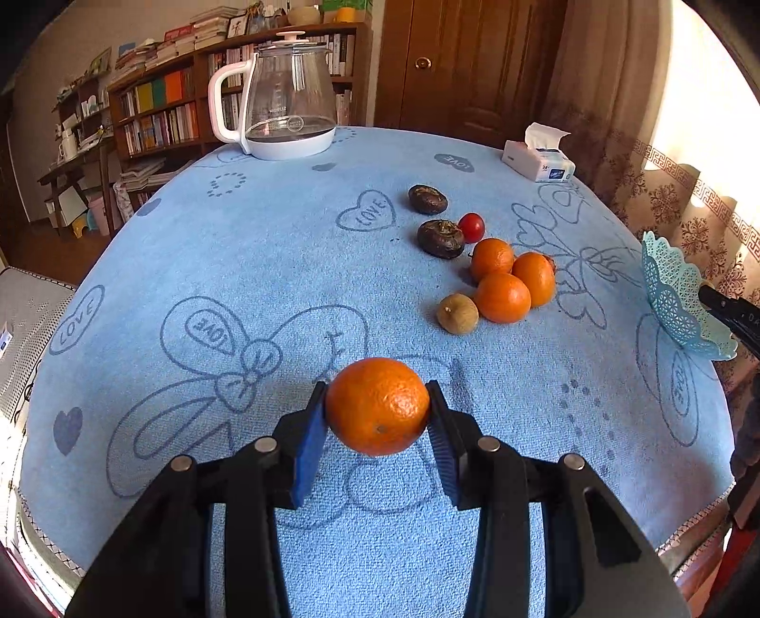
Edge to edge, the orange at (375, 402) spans 3.8cm.
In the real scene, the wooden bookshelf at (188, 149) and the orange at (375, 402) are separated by 186.4cm, point to point.
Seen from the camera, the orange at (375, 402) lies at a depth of 9.6cm.
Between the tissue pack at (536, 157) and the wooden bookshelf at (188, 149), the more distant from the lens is the wooden bookshelf.
